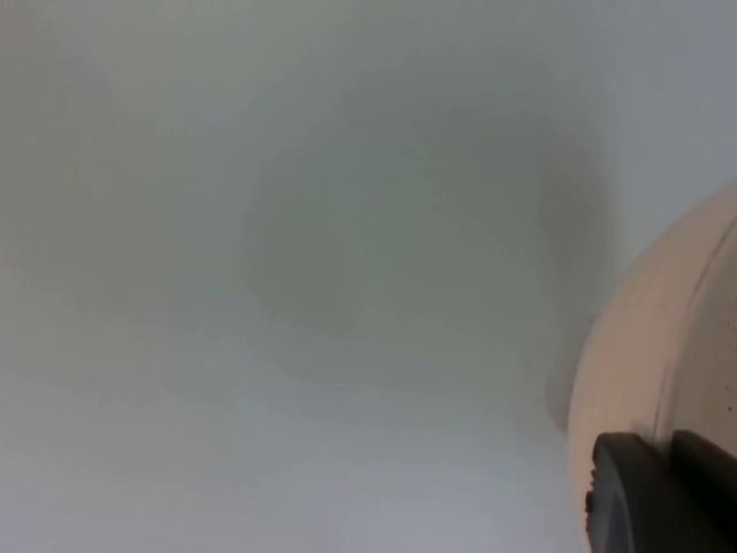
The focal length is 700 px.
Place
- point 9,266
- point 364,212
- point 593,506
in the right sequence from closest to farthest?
point 593,506 < point 9,266 < point 364,212

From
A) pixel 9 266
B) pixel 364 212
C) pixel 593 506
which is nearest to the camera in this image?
pixel 593 506

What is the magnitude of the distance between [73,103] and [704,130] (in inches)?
9.97

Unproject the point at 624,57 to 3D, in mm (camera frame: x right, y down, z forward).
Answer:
(105, -97, 298)

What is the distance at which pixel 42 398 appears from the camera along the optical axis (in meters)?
0.24

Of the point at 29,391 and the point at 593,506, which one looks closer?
the point at 593,506

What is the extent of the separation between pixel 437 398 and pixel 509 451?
0.124 feet

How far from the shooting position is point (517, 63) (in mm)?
286

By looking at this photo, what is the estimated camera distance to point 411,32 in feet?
0.91

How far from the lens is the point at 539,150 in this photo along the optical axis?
288 mm

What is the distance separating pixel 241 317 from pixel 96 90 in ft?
0.31

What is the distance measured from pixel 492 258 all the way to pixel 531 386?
0.05 meters

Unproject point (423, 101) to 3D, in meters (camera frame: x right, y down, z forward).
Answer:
(0.020, -0.073, 0.277)

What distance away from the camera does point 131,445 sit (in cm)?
25.1

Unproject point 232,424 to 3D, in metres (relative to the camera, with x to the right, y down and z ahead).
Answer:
(-0.052, 0.050, 0.259)

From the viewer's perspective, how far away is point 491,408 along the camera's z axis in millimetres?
282

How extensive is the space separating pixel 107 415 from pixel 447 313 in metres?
0.13

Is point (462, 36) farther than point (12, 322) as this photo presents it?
Yes

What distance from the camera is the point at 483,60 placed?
28.3cm

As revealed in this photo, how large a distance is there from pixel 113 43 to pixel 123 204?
57 mm

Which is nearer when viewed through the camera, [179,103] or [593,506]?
[593,506]

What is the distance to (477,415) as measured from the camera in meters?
0.28

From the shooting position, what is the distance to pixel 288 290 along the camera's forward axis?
0.26 metres
